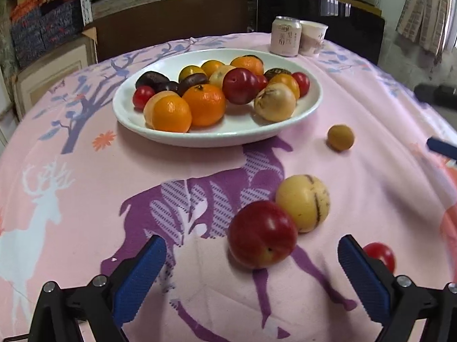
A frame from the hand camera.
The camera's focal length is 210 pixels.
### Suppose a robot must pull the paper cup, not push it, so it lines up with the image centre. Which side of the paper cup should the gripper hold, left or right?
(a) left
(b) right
(a) left

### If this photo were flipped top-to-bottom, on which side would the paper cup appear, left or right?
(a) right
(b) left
(a) right

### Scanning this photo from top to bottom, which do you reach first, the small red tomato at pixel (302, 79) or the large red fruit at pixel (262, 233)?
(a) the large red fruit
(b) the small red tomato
(b) the small red tomato

